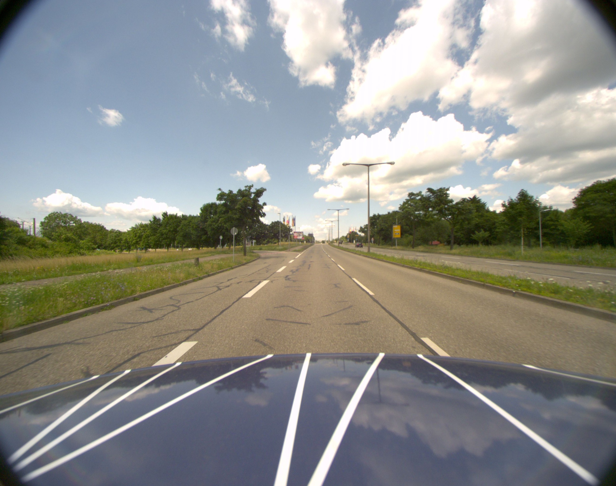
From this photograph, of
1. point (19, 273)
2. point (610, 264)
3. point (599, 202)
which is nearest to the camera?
point (19, 273)

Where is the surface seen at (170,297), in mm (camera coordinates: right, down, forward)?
(-4771, 1784, 7424)

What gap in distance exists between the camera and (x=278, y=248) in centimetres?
4974

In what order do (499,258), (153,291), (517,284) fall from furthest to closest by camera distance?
(499,258) → (153,291) → (517,284)

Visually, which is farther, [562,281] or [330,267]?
[330,267]

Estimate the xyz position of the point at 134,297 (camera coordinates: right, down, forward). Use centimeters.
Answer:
(-549, 164, 681)

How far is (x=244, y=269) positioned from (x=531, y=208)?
24.8m

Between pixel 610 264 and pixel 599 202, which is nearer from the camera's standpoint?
pixel 610 264

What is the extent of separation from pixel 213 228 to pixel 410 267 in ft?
128

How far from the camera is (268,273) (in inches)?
505

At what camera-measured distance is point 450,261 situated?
18297 millimetres

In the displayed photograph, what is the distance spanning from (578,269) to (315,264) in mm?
16721

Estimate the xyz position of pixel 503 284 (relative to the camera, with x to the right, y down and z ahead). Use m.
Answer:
(6.08, 1.23, 6.78)

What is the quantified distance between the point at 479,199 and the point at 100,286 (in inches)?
3485

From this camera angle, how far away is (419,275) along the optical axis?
10.2m

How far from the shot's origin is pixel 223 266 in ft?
48.4

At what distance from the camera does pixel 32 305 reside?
5.11 m

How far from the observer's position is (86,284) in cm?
693

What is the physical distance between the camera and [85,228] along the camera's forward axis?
69.6 m

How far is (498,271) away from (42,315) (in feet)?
58.2

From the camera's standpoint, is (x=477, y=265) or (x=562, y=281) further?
(x=477, y=265)

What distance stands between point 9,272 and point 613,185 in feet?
181

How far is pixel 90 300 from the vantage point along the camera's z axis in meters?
5.78
